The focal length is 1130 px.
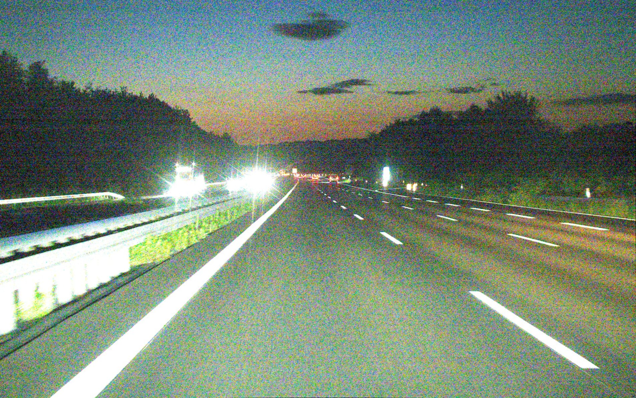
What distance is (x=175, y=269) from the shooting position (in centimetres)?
1910

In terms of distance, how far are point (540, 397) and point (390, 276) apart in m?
10.1

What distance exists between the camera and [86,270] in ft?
52.2

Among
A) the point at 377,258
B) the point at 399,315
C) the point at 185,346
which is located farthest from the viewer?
the point at 377,258

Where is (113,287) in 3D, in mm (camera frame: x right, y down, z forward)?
(-3047, 1373, 17074)

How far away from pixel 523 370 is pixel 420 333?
7.36ft

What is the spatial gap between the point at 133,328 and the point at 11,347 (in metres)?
1.49

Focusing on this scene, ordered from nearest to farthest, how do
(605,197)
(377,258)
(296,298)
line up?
(296,298), (377,258), (605,197)

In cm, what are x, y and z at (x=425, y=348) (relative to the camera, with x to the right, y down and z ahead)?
(101, 140, 1041)

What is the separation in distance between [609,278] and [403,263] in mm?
4009

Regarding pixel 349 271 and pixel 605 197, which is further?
pixel 605 197

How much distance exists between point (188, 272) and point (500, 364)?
959 cm

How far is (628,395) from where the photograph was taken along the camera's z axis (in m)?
8.31

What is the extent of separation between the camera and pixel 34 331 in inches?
456

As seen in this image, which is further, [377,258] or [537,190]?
[537,190]

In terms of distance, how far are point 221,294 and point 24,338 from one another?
4385mm

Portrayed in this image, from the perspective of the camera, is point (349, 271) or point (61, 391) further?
point (349, 271)

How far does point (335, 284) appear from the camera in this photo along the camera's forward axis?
16733 mm

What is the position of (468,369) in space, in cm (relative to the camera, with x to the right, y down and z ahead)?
(126, 143, 938)

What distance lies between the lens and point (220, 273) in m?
18.5

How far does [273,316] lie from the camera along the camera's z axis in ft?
42.3

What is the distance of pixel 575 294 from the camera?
51.6 ft

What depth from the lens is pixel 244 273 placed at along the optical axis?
60.7 feet
